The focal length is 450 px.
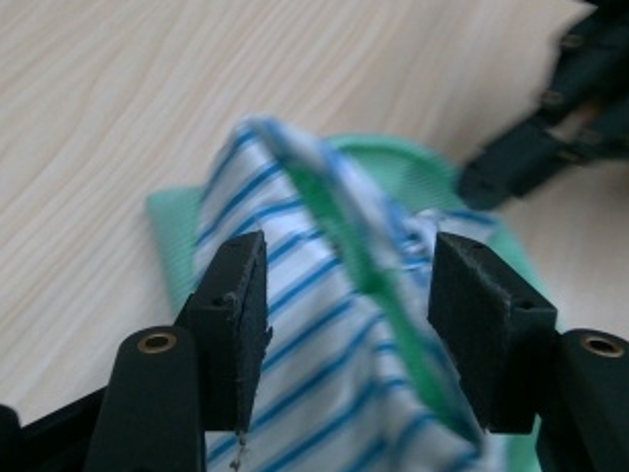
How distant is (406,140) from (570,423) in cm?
19.6

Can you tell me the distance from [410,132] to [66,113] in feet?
0.588

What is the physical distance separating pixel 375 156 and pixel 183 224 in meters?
0.100

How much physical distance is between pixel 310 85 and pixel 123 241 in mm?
132

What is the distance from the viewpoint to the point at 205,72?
24.6 cm

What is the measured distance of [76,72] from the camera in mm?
235

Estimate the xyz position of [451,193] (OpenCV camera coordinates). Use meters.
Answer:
(0.069, -0.021, 0.224)

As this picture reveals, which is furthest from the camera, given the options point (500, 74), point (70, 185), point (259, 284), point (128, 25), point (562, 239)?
point (500, 74)

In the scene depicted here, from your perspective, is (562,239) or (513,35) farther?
(513,35)

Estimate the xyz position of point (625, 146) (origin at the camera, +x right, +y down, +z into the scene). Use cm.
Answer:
(10.9, -3.1, 15.6)

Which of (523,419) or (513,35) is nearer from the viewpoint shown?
(523,419)

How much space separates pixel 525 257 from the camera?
0.710 feet

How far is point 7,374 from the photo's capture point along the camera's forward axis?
0.542 ft

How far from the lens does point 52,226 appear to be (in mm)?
194

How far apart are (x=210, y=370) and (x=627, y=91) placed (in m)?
0.192

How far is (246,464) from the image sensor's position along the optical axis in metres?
0.150

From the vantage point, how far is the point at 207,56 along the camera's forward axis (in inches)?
9.93

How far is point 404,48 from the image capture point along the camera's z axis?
0.904 feet

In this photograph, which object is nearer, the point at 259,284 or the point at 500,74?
the point at 259,284

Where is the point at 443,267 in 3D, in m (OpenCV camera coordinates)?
(0.028, 0.007, 0.097)

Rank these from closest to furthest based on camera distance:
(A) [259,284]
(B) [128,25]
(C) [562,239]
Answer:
(A) [259,284] → (C) [562,239] → (B) [128,25]

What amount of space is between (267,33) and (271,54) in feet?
0.056

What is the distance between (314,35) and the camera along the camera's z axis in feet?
0.888
